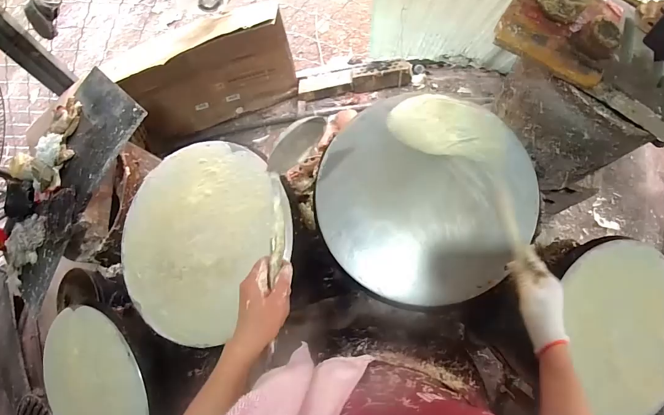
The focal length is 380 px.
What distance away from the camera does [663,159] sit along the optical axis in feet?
4.015

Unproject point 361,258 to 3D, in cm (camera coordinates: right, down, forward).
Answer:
(5.0, 8.5, 63.1)

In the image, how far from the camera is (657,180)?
1.249m

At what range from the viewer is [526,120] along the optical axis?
2.498 feet

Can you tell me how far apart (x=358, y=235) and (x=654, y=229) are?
4.700 ft

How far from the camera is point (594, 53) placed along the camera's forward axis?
0.504 m

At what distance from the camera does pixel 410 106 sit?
662 mm

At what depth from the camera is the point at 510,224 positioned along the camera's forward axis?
56.1 cm

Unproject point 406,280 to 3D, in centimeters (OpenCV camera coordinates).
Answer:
(12.4, 12.1, 61.0)

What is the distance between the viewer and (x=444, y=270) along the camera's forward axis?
598 mm

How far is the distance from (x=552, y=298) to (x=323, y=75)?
1309 mm

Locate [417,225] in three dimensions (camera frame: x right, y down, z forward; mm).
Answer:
(142, 29, 617)

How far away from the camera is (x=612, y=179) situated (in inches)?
50.18

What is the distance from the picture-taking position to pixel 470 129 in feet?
2.063

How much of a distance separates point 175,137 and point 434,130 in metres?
1.391
